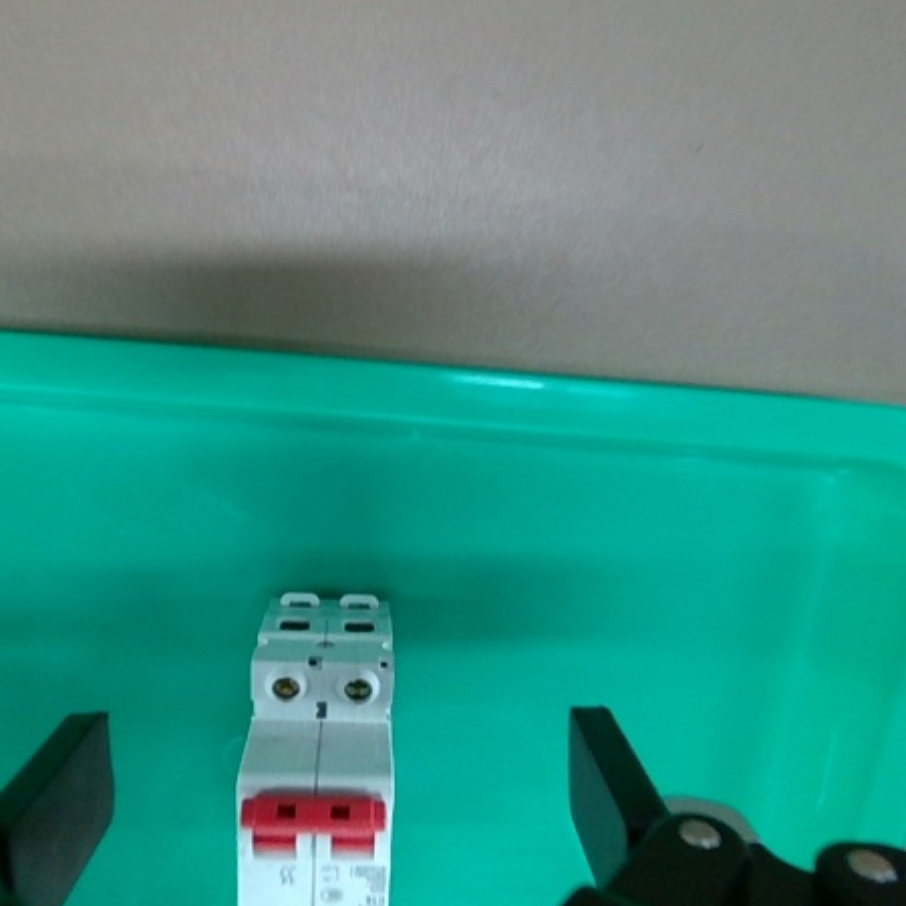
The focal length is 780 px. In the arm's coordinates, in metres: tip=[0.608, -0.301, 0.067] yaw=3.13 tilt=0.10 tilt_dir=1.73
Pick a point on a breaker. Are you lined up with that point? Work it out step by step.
Breaker: pixel (321, 780)
Spot straight below the gripper: (345, 645)
Offset right in the image: about -0.005 m
Offset up in the image: about -0.019 m
Image right, in the arm's axes = (cos(yaw), sin(yaw)) = (cos(3.13), sin(3.13)) = (-1.000, 0.012)
Image up, in the arm's axes = (-sin(yaw), cos(yaw)) = (-0.012, -1.000)
Move = offset right * image right + offset up * image up = -0.005 * (-1.000, 0.012) + (-0.019) * (-0.012, -1.000) = (0.005, 0.019) m
New position = tip + move = (0.608, -0.301) + (0.005, 0.019) = (0.613, -0.282) m
Distance to move = sqrt(0.005^2 + 0.019^2) = 0.01965 m
Lined up (within 0.02 m)? 0.01965 < 0.02, so yes
